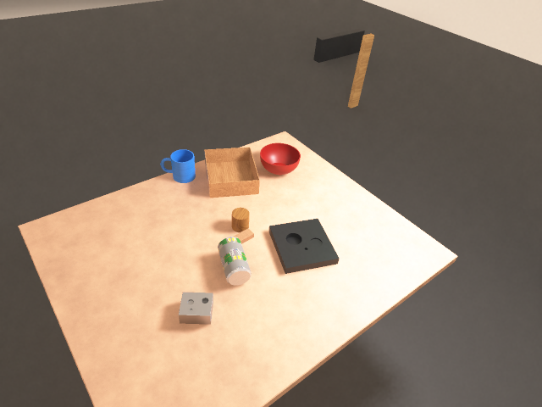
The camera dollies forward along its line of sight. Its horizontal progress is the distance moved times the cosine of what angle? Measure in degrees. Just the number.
41
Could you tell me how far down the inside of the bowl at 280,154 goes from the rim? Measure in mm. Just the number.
62
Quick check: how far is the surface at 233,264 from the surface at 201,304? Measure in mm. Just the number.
130
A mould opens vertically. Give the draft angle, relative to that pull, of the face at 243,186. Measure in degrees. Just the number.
0
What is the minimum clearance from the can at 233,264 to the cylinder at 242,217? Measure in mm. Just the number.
69
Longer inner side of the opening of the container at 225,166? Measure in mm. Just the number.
190
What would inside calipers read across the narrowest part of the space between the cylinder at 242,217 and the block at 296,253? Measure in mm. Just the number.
62
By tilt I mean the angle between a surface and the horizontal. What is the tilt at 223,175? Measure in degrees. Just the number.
0
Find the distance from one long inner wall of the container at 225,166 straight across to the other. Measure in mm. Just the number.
160
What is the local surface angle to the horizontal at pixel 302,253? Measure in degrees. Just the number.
2
